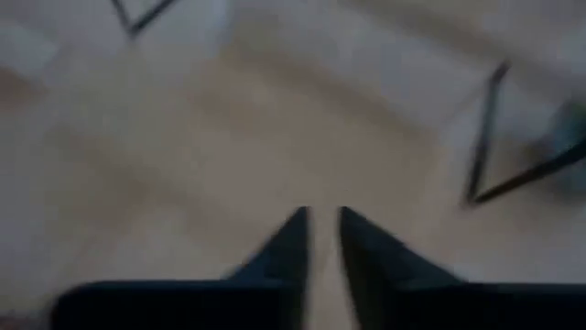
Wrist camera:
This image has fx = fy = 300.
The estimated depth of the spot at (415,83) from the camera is 13.4 in.
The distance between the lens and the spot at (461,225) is 10.7 in.
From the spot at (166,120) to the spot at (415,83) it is 10.7 in.
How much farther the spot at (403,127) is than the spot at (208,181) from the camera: 2.1 in.
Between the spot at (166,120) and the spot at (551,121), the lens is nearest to the spot at (166,120).
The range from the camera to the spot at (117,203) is 9.4 in.
